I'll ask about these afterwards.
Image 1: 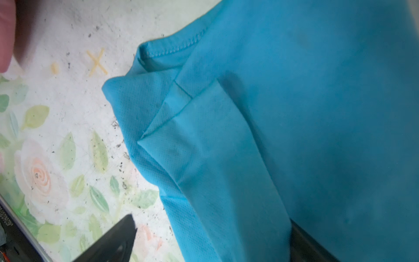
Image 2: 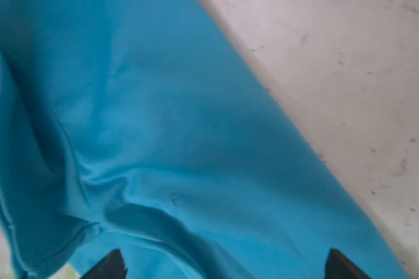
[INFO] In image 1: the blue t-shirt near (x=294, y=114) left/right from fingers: 5.7 centimeters right
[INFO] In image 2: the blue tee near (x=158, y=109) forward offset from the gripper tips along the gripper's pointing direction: 6.2 centimeters
